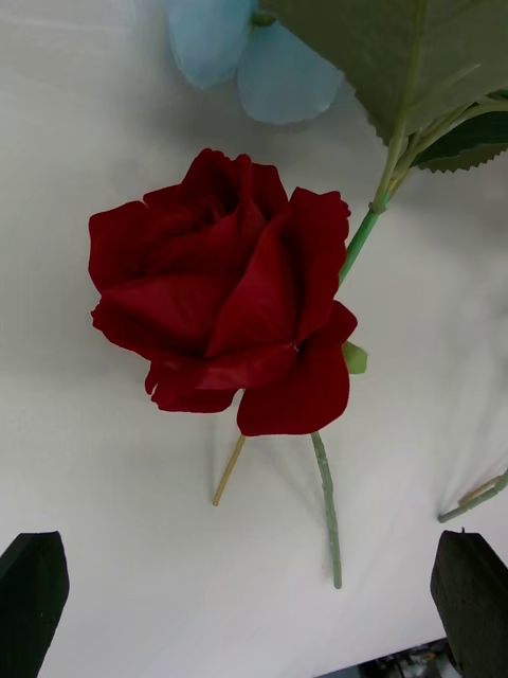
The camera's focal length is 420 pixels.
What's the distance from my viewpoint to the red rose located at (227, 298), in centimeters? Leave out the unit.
10.4
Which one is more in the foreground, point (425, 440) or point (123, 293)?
point (123, 293)
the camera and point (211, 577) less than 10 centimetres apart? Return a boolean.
false
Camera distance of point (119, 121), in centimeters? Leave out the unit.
13.8
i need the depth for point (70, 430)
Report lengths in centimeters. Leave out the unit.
18.2
